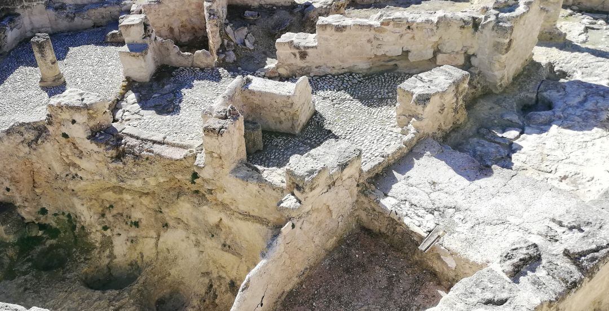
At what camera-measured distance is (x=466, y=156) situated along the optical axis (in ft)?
34.2

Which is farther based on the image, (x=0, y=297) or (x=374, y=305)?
(x=0, y=297)

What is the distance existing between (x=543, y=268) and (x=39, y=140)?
1008 centimetres

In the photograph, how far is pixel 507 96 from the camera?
495 inches

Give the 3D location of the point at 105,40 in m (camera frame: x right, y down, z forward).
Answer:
(-5.71, -3.29, 15.70)

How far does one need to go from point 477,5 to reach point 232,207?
31.9 ft

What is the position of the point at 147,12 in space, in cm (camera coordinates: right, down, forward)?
(-440, -400, 1533)

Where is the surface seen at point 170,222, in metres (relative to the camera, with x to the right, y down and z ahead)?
(-2.96, 1.47, 12.06)

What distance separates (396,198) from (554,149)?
3.68 meters

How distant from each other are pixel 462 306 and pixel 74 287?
9234 millimetres

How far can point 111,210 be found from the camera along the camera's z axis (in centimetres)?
1250

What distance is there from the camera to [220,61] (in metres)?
14.3

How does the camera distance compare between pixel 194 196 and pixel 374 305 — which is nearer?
pixel 374 305

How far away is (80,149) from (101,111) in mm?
971

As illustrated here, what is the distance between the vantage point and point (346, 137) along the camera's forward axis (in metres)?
11.2

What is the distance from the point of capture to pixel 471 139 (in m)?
11.5

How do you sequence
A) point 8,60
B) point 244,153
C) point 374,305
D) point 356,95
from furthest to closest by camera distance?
point 8,60 → point 356,95 → point 244,153 → point 374,305

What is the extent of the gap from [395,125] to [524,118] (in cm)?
305

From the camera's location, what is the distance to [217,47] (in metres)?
14.3

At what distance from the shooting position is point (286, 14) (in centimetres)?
1631

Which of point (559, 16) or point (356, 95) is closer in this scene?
point (356, 95)

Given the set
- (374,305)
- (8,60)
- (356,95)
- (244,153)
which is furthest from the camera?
(8,60)

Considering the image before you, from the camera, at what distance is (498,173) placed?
986 cm
